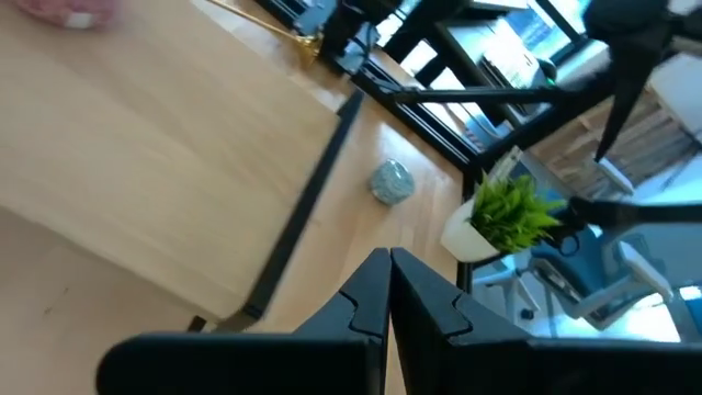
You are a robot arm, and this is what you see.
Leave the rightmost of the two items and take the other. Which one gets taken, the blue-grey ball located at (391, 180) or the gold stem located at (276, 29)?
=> the gold stem
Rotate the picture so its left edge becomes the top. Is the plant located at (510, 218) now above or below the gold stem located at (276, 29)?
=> below
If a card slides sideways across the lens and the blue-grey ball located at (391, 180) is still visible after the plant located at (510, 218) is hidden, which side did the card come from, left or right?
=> right
